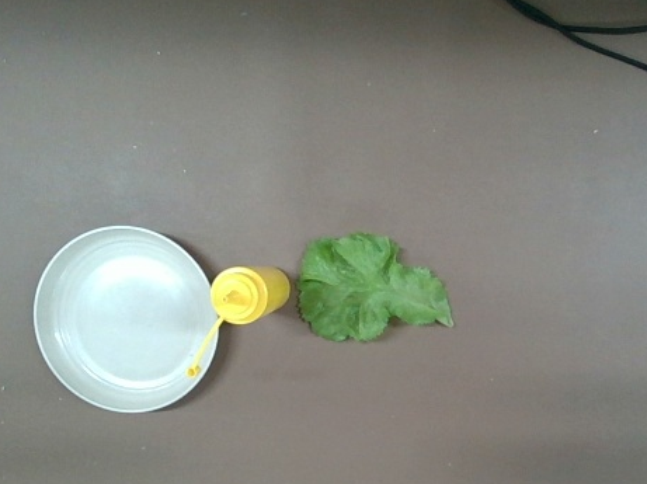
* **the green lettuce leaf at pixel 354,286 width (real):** 14 centimetres
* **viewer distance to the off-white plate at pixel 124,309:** 59 centimetres
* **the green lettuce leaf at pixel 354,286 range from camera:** 56 centimetres
